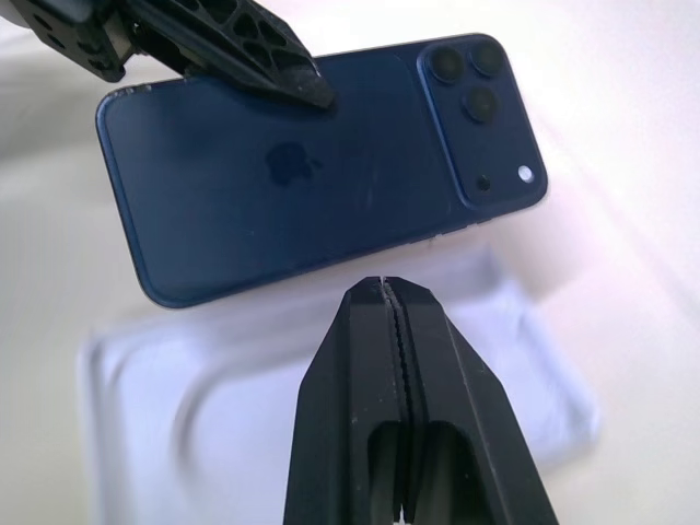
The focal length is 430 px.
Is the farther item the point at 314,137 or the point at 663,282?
the point at 663,282

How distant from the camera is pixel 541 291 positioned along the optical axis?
212mm

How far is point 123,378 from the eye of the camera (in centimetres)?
15.9

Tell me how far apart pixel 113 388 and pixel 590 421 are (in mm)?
187

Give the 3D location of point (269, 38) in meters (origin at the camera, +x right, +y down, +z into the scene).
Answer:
(-0.025, -0.075, 0.143)

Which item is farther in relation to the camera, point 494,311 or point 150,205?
point 494,311

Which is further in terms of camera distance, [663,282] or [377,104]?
[663,282]

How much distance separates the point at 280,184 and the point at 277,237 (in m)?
0.02

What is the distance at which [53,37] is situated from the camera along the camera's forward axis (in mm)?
148

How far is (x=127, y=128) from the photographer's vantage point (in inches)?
5.32

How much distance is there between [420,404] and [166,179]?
0.11 metres

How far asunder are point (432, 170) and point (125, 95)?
0.350ft

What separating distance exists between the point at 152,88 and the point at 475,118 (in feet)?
0.38

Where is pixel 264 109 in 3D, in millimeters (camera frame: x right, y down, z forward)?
(-27, -52, 146)

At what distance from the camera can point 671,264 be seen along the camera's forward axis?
241mm

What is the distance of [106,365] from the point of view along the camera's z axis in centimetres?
16.0

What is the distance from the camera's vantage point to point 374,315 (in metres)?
0.07

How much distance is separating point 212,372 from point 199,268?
0.163 ft

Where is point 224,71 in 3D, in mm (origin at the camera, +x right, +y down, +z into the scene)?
(-39, -63, 141)

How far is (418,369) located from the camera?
0.211ft

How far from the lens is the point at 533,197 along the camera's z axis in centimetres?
16.9
